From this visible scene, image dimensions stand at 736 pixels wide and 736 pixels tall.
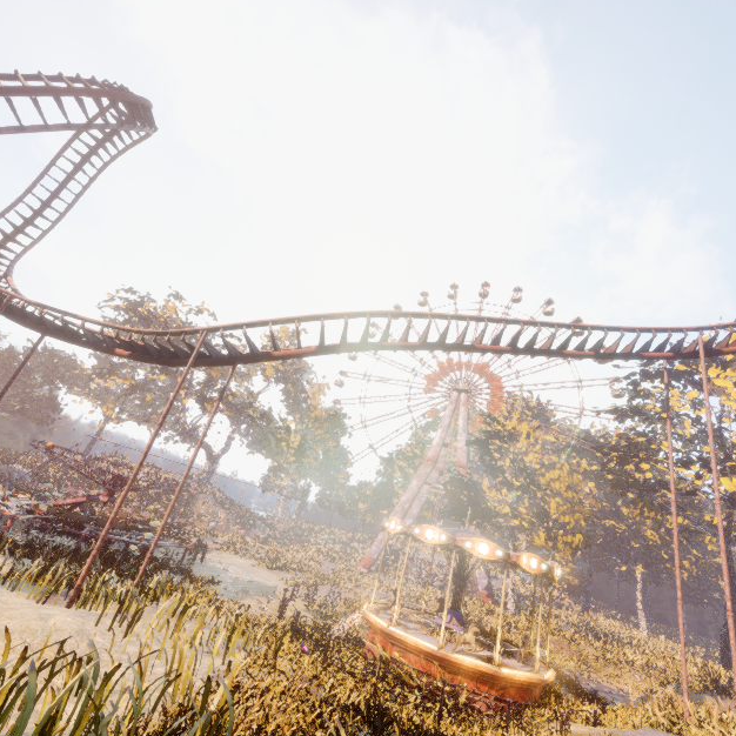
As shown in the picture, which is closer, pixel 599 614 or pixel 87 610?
pixel 87 610

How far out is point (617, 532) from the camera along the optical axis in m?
57.2

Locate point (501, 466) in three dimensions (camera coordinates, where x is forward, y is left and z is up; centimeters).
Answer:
(4110, -1464, -1078)

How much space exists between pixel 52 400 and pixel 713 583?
125155 millimetres

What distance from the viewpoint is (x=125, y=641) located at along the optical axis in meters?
8.95

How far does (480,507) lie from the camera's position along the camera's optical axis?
34.4 m

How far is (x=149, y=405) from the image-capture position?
2827 inches

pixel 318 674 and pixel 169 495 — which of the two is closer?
pixel 318 674

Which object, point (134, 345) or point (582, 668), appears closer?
point (134, 345)

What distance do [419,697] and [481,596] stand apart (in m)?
35.5

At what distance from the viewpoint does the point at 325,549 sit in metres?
47.4

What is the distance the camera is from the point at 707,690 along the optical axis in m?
22.6

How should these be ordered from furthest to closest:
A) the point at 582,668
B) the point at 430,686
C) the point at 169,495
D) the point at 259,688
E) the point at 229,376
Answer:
the point at 169,495 > the point at 582,668 > the point at 229,376 > the point at 430,686 > the point at 259,688

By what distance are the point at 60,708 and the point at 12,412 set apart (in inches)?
3171

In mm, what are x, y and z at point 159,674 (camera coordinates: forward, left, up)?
(7886, 4316, -6359)

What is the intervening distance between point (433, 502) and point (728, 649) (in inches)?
1414

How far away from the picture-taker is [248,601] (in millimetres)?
18025

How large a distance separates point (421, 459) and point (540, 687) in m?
51.2

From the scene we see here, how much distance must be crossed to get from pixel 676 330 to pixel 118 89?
30630 millimetres

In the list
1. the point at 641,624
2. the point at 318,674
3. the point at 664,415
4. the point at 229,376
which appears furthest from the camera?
the point at 641,624

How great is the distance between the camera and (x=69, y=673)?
6.88 meters

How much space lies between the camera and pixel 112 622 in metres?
9.17

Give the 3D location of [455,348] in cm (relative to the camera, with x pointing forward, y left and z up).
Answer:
(1670, -392, 84)
